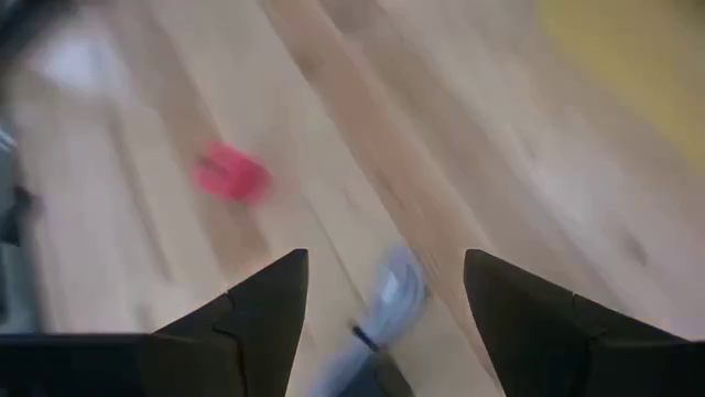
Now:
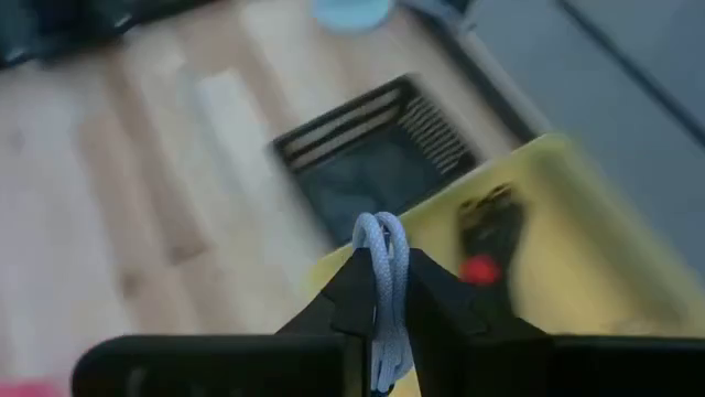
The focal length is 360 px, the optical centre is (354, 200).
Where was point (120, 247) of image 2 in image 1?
[292, 35]
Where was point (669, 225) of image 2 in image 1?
out of view
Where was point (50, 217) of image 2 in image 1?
[226, 29]
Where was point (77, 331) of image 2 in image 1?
[271, 114]
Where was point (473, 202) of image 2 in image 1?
out of view
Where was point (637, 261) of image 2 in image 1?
out of view
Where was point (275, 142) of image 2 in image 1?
out of view
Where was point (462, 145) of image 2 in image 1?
out of view
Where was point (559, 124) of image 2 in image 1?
out of view
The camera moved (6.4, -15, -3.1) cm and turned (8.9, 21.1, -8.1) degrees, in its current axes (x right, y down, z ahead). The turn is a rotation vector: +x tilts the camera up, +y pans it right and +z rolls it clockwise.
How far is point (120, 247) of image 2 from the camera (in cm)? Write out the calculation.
Same point in image 1: (292, 35)
Lens distortion: small
With the camera's turn undone = (292, 35) rotated by (-8.9, -21.1, 8.1) degrees = (172, 66)
Shift in y = 66 − 247 = -181 px
Pixels from centre = 66 − 200 = -134 px
Depth = (focal length × move down − pixels from centre × move ahead) ÷ shift = (360 × (-15) − (-134) × (-3.1)) ÷ (-181) = (-5400 − 415.4) ÷ (-181) = -5815.4 ÷ (-181) = 32.1 cm
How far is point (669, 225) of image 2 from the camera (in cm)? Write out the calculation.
Same point in image 1: out of view, so can't triangulate
Depth by eye ≈ 36.9 cm
